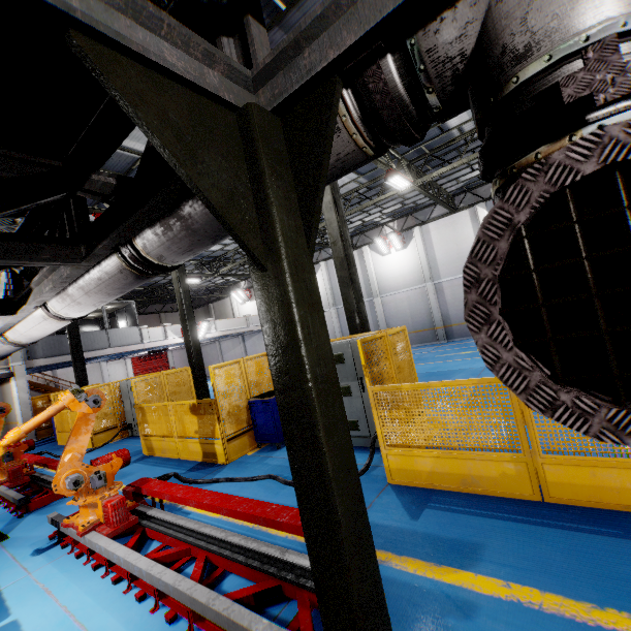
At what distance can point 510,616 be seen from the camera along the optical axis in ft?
8.58

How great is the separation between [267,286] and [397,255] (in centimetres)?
2351

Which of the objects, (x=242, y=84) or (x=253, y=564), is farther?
(x=253, y=564)

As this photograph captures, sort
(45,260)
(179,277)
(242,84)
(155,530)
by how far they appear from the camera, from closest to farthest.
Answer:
(242,84)
(45,260)
(155,530)
(179,277)

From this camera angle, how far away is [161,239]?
2.16 m

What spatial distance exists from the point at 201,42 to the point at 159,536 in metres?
5.66

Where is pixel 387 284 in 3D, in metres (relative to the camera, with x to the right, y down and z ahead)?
(5.27, -2.26, 24.19)

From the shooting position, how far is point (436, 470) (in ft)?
15.2

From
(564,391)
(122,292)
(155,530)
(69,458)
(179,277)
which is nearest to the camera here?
(564,391)

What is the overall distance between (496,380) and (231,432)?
588cm

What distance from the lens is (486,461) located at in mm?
4246

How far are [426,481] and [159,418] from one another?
7363 millimetres

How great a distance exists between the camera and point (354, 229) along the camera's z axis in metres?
24.2

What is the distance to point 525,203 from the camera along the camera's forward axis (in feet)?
2.21

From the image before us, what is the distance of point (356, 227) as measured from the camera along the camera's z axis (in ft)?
78.0

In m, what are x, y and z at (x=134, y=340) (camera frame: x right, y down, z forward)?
(-12.13, 1.66, 22.09)

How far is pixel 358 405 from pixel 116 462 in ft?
14.4

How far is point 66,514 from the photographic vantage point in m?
6.52

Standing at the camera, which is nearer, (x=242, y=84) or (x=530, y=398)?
(x=530, y=398)

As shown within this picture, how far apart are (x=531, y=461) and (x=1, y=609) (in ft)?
21.8

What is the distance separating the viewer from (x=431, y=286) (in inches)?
872

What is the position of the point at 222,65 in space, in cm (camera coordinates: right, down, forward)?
(-35, -93, 123)

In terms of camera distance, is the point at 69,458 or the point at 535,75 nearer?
the point at 535,75
